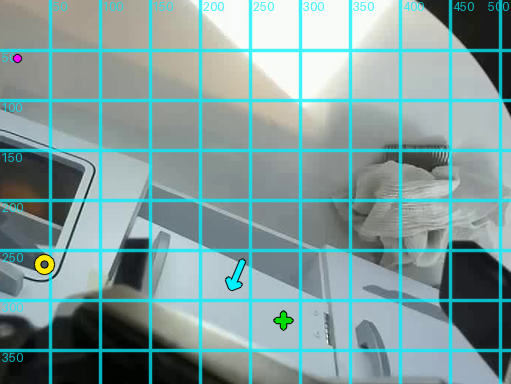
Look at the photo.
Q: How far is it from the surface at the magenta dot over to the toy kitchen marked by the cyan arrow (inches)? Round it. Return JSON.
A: {"value_in": 16}
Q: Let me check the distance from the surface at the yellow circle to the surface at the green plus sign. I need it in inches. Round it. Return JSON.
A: {"value_in": 10}
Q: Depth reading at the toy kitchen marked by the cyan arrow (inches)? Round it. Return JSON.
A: {"value_in": 23}
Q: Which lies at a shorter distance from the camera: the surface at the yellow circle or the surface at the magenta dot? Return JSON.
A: {"value": "surface at the yellow circle"}
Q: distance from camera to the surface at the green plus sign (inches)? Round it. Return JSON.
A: {"value_in": 23}
